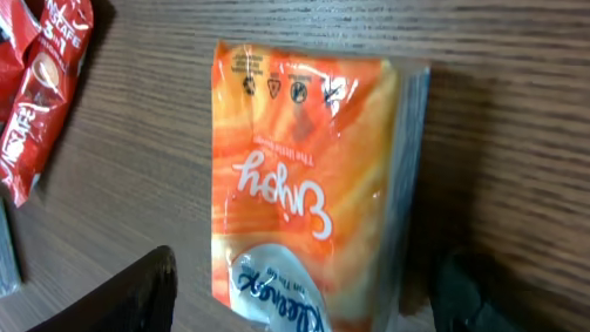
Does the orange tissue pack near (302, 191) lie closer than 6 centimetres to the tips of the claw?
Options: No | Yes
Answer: Yes
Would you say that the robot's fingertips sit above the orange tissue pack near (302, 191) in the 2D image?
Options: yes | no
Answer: no
